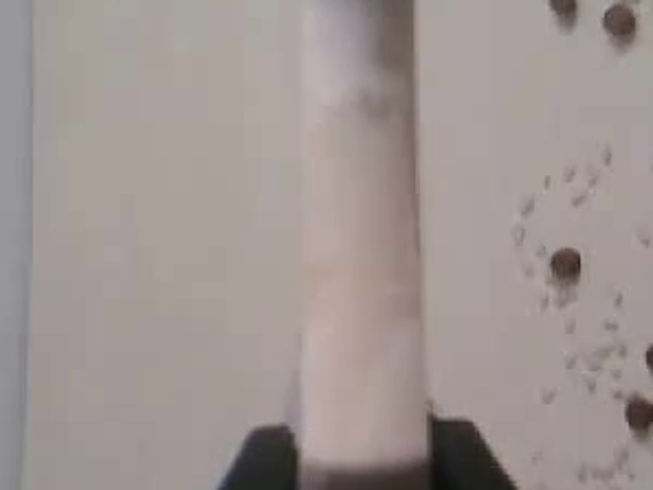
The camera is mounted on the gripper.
### Compute the depth of point (7, 102) in camera coordinates. Answer in a sentence.
I'd say 45.9 cm.

### What's the range from the camera to point (214, 47)? Tell me briefly.
Close to 38.5 cm.

### Along the viewing direction, how far away is point (62, 253)? Answer in a sentence.
It's 44.9 cm away.

### Compute the depth of point (502, 185) in camera coordinates. Answer in a sentence.
It's about 29.4 cm away.

### Compared with point (86, 1), is point (583, 119) farther from the camera? Return a boolean.
False

### is point (179, 403) further away than 84 cm from cam
Return a boolean.
False

